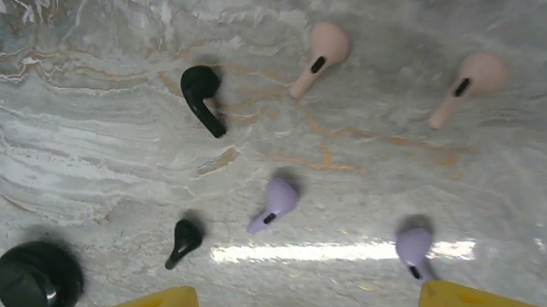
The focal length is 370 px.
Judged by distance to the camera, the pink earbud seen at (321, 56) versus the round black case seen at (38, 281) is closer.
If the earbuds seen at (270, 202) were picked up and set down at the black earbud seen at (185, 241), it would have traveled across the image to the left.
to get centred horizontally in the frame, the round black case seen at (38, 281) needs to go right.
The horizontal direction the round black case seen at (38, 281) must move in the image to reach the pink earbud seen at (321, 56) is right.
